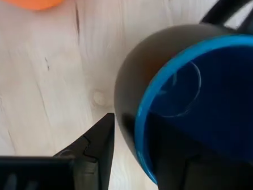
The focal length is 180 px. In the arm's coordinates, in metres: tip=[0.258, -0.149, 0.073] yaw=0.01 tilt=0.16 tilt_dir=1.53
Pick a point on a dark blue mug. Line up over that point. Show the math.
Dark blue mug: pixel (203, 99)
Spot straight below the gripper: (131, 121)
Gap right in the picture ~ 0.068 m
Gap up in the picture ~ 0.000 m
Picture right, in the arm's axes = (cos(yaw), sin(yaw)) = (cos(0.01), sin(0.01)) = (1.000, 0.010)
Picture up, in the arm's axes = (-sin(yaw), cos(yaw)) = (-0.010, 1.000)
Move = gap right * picture right + gap up * picture up = 0.068 * (1.000, 0.010) + 0.000 * (-0.010, 1.000) = (0.068, 0.001) m
Target = tip + move = (0.258, -0.149) + (0.068, 0.001) = (0.326, -0.148) m
Length of the move = sqrt(0.068**2 + 0.001**2) = 0.068 m
Lined up already (within 0.02 m)? 0.068 >= 0.02, so no
